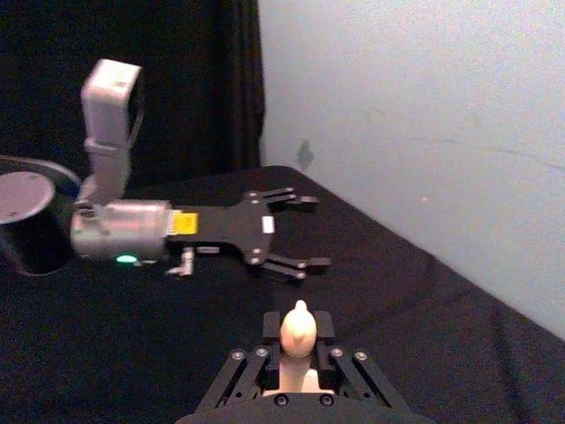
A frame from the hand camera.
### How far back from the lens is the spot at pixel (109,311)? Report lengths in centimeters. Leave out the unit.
40.1

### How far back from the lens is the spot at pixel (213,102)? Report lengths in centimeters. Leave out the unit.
88.8

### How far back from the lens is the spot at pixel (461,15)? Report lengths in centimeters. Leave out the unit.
40.3

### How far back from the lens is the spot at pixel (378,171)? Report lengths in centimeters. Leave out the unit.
58.5

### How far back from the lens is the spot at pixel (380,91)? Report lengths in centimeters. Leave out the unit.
54.2

